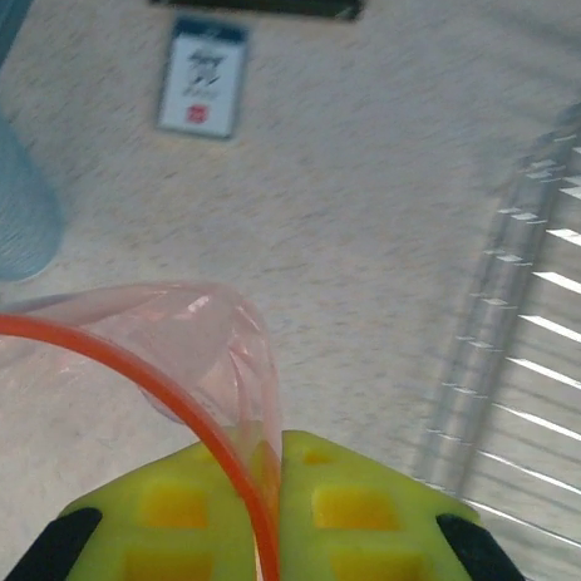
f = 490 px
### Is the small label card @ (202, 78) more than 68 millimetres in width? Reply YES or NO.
NO

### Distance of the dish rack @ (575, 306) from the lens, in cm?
It's 33.6 centimetres away.

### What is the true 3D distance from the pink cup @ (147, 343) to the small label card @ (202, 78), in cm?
The distance is about 17.8 centimetres.

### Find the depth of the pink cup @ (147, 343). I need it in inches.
It's 11.8 inches away.

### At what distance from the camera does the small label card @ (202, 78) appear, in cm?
Depth: 32.5 centimetres.

